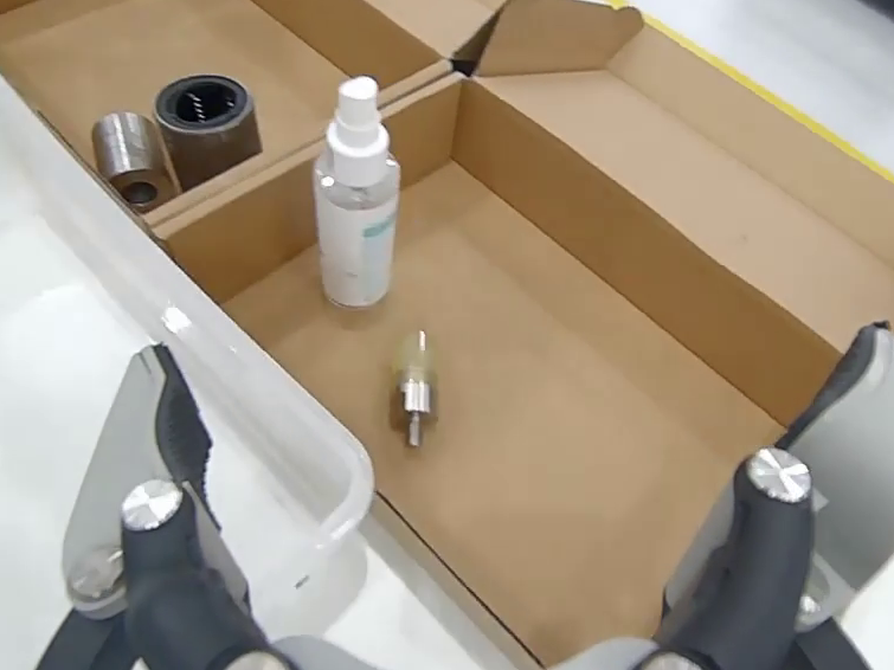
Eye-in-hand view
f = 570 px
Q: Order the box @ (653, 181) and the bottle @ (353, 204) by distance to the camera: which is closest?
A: In the comparison between the box @ (653, 181) and the bottle @ (353, 204), the closer to the camera is the bottle.
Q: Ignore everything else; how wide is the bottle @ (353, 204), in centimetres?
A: The span of the bottle @ (353, 204) from edge to edge is 3.8 centimetres.
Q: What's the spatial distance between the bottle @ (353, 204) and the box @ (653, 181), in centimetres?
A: As the crow flies, the bottle @ (353, 204) to the box @ (653, 181) is 19.1 centimetres.
